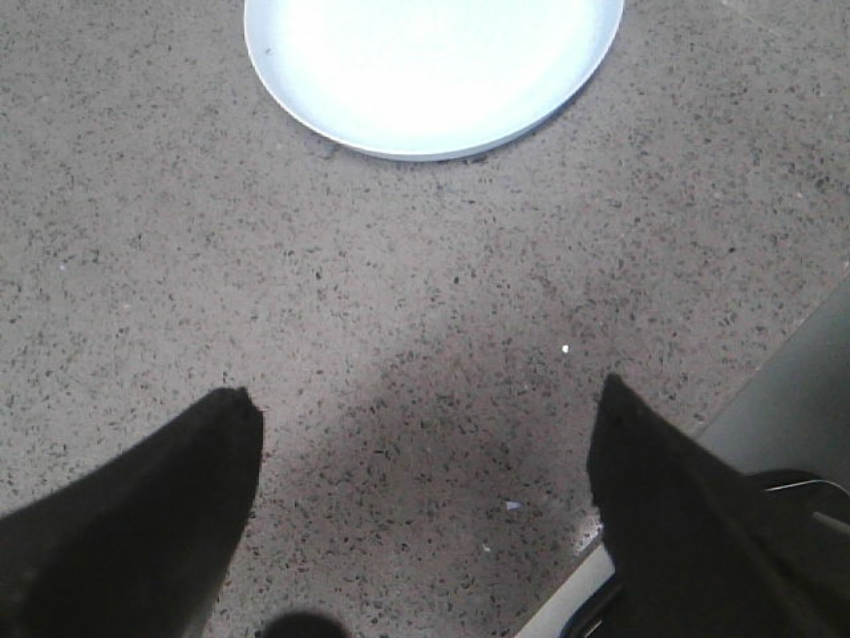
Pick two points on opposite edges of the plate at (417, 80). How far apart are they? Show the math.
Real size: about 15.1 cm
Edges: (262, 80), (586, 80)
Apparent size = 586 - 262 = 324 px
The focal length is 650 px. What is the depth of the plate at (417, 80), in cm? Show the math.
Distance from the camera = focal length * real size / apparent size = 650 * 15.1 / 324 = 30.3 cm
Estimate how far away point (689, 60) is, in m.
0.309
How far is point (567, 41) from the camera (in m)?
0.316
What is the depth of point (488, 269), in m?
0.283
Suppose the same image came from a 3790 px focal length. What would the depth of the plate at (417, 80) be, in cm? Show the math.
Distance from the camera = focal length * real size / apparent size = 3790 * 15.1 / 324 = 176.6 cm
